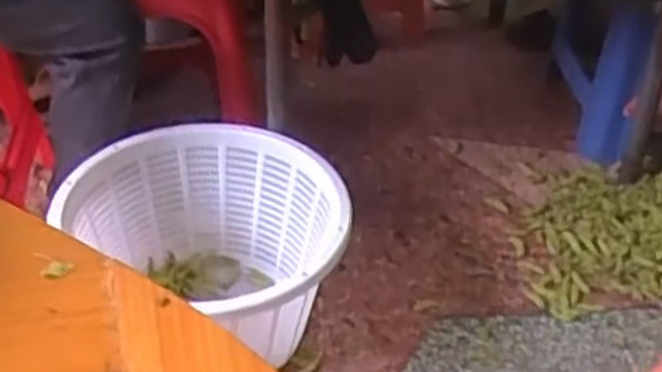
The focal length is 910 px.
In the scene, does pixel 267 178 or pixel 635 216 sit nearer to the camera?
pixel 267 178

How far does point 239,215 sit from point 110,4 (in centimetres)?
38.1

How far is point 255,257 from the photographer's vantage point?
1.476 meters

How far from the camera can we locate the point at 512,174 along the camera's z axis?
179.8 cm

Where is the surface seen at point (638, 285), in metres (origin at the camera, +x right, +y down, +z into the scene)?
(0.526, 0.171, 1.532)

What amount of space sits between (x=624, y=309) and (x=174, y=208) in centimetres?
75.3

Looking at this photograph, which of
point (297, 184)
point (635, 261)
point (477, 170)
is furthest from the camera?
point (477, 170)

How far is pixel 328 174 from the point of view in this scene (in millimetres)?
1356

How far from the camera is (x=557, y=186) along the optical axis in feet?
5.798

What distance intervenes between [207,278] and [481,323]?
44.6cm

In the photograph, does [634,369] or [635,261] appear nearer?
[634,369]

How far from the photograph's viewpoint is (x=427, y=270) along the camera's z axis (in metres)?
1.530

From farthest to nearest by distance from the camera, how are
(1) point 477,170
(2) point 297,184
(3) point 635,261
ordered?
1. (1) point 477,170
2. (3) point 635,261
3. (2) point 297,184

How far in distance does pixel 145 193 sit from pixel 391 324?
17.05 inches

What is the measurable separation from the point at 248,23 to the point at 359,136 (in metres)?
0.372

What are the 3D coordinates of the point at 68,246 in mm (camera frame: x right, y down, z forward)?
(-121, 28, 426)

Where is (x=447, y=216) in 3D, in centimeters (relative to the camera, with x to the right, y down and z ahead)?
(21.3, 5.6, 165.0)

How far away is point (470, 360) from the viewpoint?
1375mm

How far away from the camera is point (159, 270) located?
4.826ft

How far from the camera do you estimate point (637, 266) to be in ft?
5.143

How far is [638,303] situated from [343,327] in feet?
1.641

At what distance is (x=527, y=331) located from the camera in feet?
4.730

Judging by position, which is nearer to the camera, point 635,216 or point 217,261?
point 217,261
